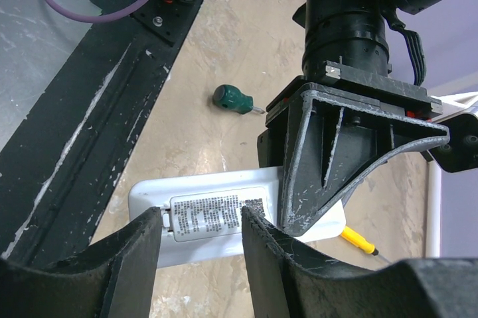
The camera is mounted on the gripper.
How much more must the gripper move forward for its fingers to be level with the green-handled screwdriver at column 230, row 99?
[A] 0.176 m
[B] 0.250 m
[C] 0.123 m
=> B
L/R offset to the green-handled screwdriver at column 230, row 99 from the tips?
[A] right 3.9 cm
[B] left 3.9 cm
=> A
